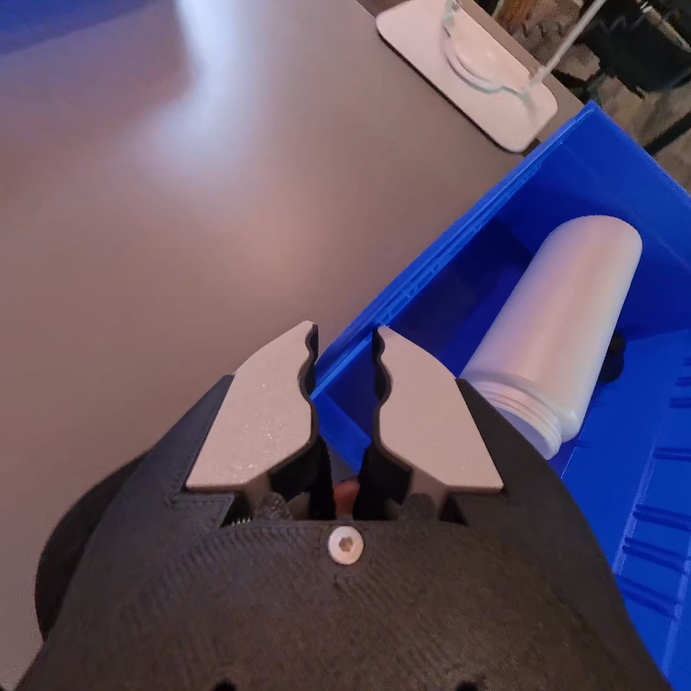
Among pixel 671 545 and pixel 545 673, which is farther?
pixel 671 545

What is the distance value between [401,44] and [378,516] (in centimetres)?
47.6

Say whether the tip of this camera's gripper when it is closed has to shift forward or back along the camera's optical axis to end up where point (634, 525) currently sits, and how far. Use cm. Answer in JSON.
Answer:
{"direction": "forward", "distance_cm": 4.1}

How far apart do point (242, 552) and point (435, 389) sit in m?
0.065

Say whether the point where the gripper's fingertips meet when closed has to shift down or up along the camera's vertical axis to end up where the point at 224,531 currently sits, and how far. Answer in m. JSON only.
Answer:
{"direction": "down", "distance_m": 0.041}

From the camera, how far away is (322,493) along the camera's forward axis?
0.575 ft

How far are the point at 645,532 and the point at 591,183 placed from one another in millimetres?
254

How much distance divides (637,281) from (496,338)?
182mm

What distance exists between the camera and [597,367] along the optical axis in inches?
7.26

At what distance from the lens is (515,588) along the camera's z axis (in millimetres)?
45

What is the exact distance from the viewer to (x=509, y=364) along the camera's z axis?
0.173m

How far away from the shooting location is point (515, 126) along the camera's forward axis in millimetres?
349

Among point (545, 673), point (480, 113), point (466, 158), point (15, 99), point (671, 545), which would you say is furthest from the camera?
point (480, 113)

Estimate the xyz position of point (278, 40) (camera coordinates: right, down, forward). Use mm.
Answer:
(-67, -302, 287)

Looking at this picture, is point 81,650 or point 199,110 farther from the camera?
point 199,110

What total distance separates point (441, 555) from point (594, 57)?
11.108 ft

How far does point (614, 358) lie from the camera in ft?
0.868

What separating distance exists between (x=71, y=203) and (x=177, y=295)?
0.092 metres

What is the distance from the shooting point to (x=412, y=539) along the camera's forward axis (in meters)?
0.051

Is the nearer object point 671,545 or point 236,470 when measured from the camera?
point 236,470

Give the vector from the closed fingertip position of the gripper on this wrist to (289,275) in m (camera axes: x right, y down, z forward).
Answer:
(-0.041, -0.045, 0.076)

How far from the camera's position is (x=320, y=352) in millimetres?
209

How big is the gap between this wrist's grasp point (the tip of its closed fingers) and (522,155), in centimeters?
36.3

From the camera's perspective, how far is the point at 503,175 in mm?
324

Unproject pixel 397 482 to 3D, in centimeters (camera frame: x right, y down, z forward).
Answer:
(1.3, 3.3, 7.0)

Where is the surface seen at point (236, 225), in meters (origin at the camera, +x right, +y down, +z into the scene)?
(-0.083, -0.091, 0.220)

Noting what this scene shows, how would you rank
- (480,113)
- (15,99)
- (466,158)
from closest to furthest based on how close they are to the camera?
(15,99) → (466,158) → (480,113)
